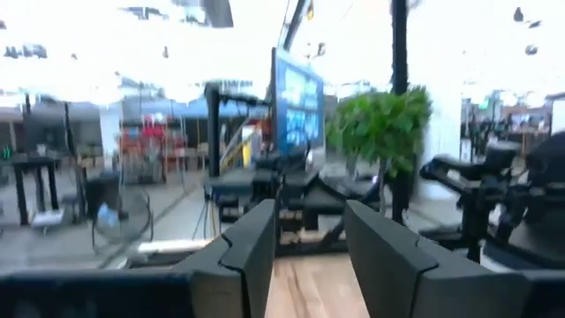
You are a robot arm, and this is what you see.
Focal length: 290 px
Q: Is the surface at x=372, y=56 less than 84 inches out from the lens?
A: no
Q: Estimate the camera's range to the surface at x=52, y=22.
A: approximately 342.3 centimetres
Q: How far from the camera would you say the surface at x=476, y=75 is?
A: approximately 321.6 centimetres
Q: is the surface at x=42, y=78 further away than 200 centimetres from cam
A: yes
